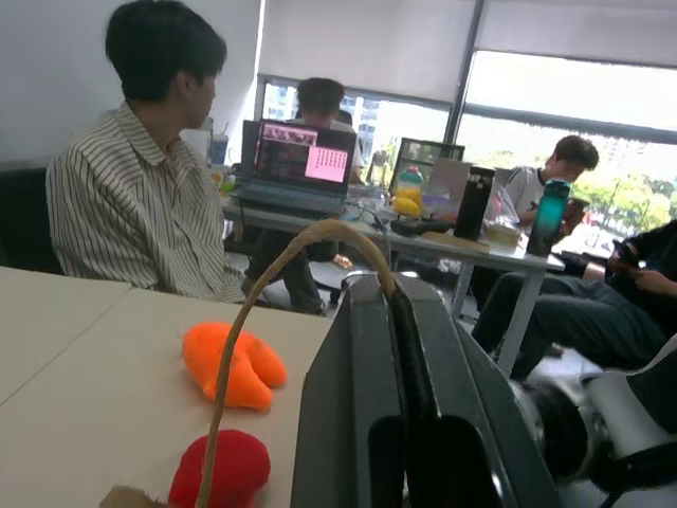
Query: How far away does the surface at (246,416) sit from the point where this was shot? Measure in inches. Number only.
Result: 16.3
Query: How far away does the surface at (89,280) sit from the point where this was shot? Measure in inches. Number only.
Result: 25.1
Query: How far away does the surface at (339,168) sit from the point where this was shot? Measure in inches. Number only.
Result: 54.7
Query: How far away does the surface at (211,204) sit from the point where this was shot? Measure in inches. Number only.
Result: 42.6
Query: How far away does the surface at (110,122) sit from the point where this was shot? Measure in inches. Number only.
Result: 33.8
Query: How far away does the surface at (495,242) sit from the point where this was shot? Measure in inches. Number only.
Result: 49.3
